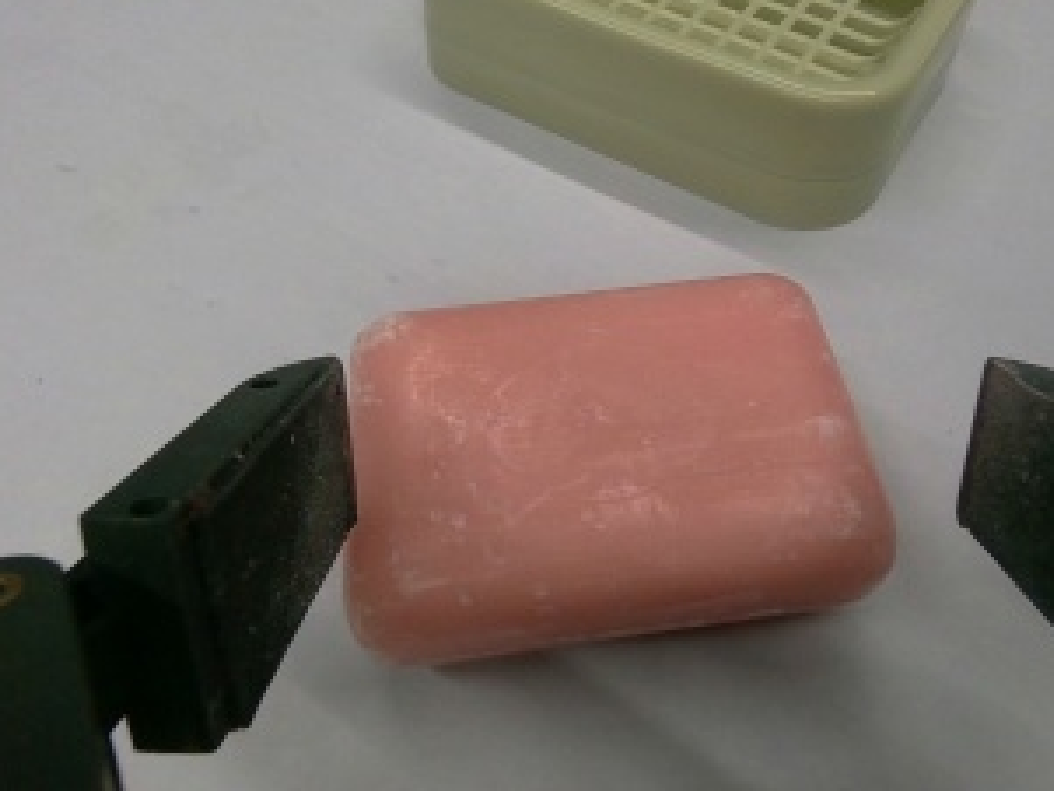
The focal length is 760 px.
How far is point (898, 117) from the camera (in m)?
0.154
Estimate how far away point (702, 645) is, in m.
0.122
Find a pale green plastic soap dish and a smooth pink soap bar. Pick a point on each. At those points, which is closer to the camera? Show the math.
Pale green plastic soap dish: pixel (737, 64), depth ≈ 15.0 cm
Smooth pink soap bar: pixel (618, 484), depth ≈ 10.5 cm
Comparison: 10.5 < 15.0
Closer: smooth pink soap bar
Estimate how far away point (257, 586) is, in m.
0.072
